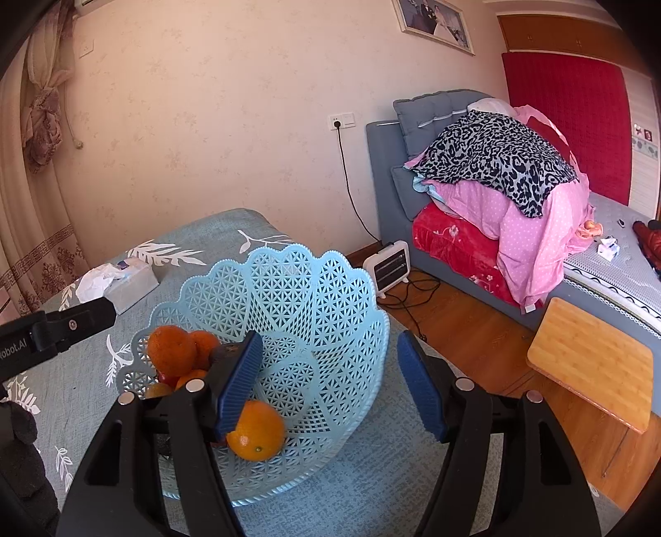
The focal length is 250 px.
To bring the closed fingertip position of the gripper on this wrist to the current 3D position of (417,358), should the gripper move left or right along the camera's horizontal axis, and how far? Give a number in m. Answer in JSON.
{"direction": "right", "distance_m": 0.033}

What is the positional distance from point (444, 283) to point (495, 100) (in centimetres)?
159.5

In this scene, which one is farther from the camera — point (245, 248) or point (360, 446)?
point (245, 248)

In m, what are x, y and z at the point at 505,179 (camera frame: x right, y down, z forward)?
(0.715, -0.368, 0.796)

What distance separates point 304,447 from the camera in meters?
0.118

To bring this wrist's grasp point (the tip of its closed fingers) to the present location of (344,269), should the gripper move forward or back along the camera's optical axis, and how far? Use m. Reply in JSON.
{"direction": "forward", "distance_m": 0.058}

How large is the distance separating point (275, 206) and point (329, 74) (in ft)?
2.721

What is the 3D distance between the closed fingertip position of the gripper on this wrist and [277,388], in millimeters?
76

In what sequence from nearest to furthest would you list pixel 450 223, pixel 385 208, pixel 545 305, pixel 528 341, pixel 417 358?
pixel 417 358
pixel 545 305
pixel 528 341
pixel 450 223
pixel 385 208

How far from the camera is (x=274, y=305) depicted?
232mm

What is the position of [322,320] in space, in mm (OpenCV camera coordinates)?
(-5, 40, 203)

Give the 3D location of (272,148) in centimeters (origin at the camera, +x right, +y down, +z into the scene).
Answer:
(-28.0, -61.4, 116.4)

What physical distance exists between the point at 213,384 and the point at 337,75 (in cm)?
157.2

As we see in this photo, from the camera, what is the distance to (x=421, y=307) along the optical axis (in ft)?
4.074

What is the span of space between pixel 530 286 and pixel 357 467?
1036mm

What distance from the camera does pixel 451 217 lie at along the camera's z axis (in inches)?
46.35

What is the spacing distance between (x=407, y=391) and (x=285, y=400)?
0.085m

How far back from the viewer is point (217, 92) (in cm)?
90.4

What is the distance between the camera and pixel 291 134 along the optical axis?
46.41 inches

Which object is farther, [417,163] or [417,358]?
[417,163]

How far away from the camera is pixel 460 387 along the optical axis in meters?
0.069

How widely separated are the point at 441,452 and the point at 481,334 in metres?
1.121

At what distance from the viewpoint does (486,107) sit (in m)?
1.301

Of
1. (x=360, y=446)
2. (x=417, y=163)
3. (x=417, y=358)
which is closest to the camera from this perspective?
(x=417, y=358)

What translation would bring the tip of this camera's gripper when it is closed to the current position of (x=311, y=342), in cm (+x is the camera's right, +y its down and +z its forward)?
(-1.4, 2.2, 7.2)

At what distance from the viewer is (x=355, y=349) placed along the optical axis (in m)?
0.159

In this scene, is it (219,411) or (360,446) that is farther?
(360,446)
